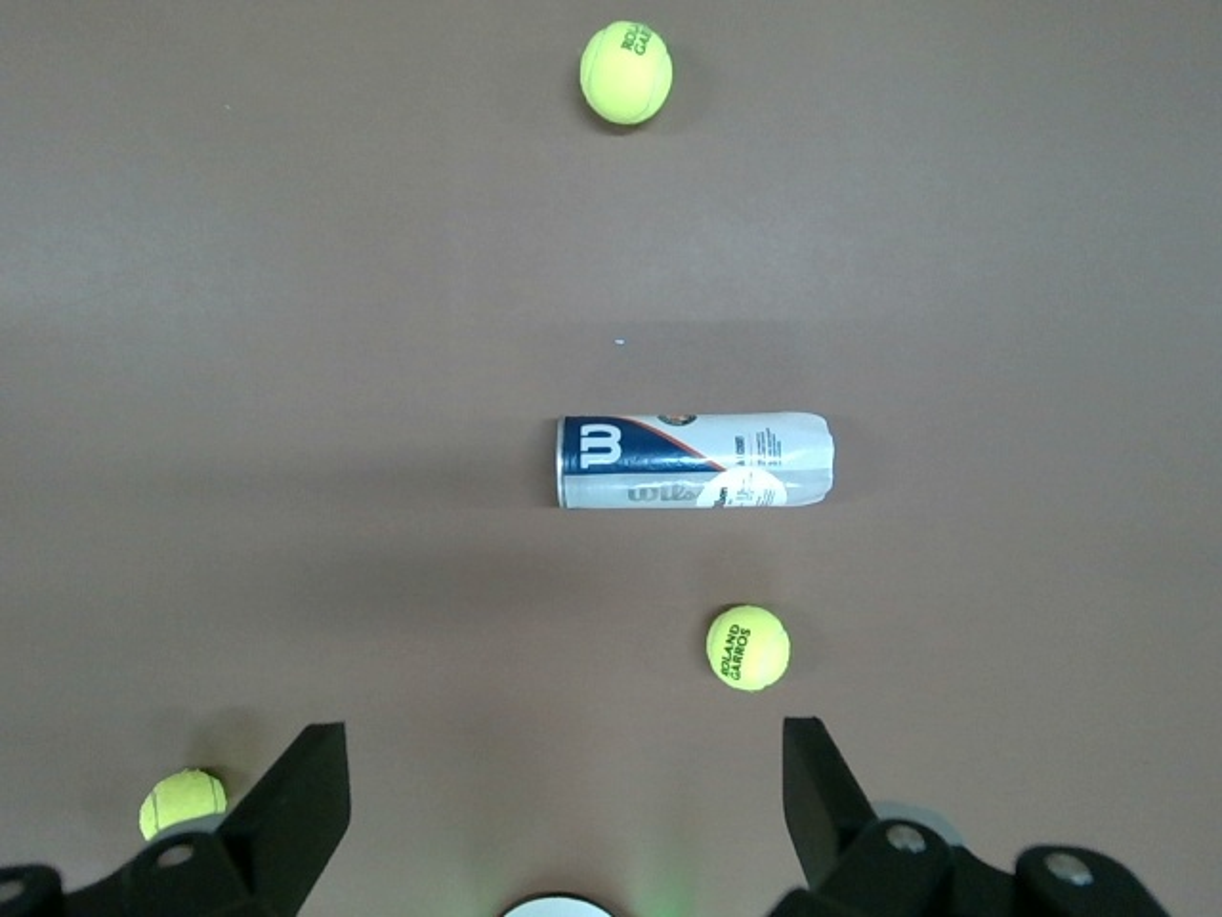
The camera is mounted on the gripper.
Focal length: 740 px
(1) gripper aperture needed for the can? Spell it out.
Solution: Seven centimetres
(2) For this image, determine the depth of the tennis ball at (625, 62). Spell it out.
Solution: Fifty-two centimetres
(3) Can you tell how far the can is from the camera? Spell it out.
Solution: Fifty-six centimetres
